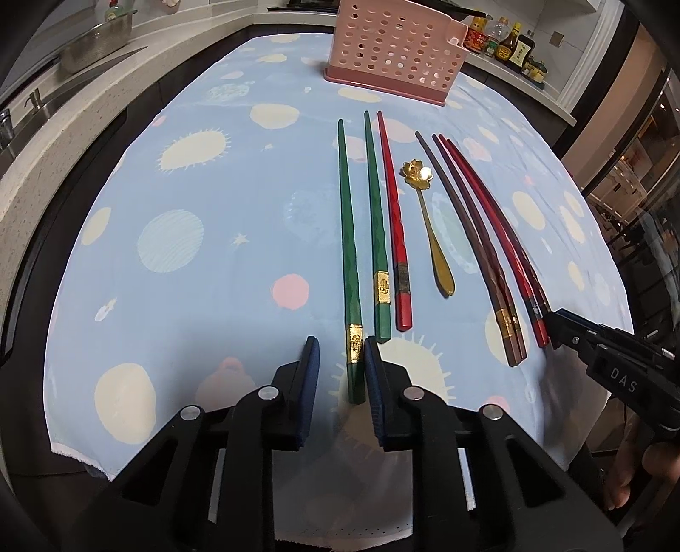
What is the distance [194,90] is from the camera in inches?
9.03

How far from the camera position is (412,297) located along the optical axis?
14.8cm

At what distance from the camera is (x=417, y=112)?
27.1cm

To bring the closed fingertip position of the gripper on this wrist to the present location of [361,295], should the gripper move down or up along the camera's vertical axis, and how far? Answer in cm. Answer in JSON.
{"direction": "up", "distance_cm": 2.4}

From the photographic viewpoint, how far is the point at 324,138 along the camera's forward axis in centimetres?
20.6

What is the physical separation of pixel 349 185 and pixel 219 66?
0.338 metres

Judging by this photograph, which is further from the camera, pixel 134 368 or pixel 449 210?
pixel 449 210

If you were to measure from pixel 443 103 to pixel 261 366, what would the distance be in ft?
1.337

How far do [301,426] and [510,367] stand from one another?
0.462 feet

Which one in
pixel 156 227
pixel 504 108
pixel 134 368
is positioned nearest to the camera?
pixel 134 368

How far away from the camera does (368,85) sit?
0.284 m

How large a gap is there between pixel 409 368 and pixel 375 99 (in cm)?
29.7

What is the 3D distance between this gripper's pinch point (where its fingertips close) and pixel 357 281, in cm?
3.6

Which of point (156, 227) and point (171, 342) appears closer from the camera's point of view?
point (171, 342)

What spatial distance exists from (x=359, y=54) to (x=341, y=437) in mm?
388

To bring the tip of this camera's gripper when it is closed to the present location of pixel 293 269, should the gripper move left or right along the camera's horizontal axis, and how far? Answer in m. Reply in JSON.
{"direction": "left", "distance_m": 0.026}

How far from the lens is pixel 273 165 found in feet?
0.589

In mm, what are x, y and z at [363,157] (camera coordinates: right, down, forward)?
(19, -98, 201)

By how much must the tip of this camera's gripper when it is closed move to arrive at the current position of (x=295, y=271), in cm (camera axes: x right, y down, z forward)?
(-2.5, -3.7, 1.2)

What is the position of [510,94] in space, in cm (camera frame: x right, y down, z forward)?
(63.4, -67.4, 64.3)

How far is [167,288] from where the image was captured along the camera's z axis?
0.407 ft

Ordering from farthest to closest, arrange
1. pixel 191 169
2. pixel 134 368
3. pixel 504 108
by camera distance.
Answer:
pixel 504 108, pixel 191 169, pixel 134 368

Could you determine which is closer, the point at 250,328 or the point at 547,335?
the point at 250,328

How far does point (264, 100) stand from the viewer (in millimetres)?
227

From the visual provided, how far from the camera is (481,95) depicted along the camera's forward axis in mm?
406

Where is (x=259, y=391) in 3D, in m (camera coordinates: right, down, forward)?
(-0.026, 0.038, 0.076)

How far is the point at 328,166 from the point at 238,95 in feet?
0.539
